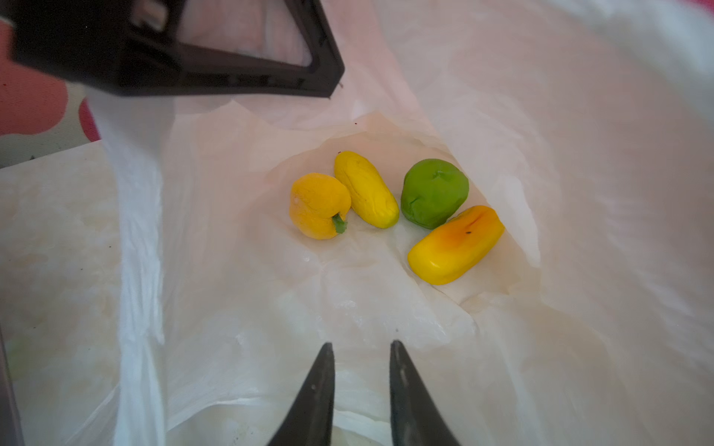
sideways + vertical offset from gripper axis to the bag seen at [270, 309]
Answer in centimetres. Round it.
Move the gripper 8 centimetres left and 9 centimetres down.
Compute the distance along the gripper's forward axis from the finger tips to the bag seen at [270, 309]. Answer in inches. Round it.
4 inches in the pointing direction.
